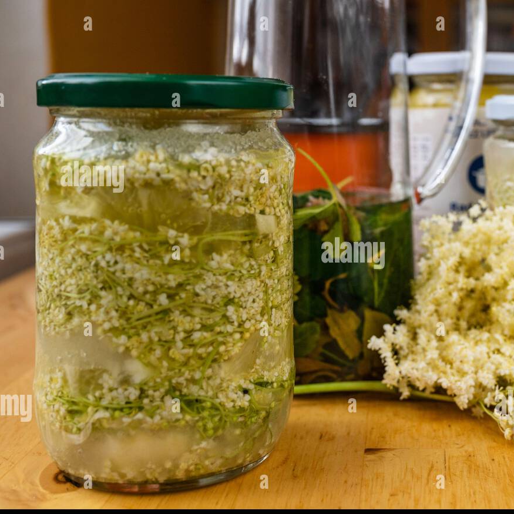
Prompt: How far back from the lens is point (150, 110)?
Response: ~44.3cm

Prompt: In terms of distance from the camera, does the green flower stem seen at (363, 388) exceed the green metal lid seen at (165, 91)?
Response: yes

Prompt: How far does the camera sit from the white flower cluster?
Response: ~53.5cm

Prompt: Checking: how far is the white flower cluster seen at (497, 336) from the green metal lid seen at (165, 91)?
Response: ~18.2cm

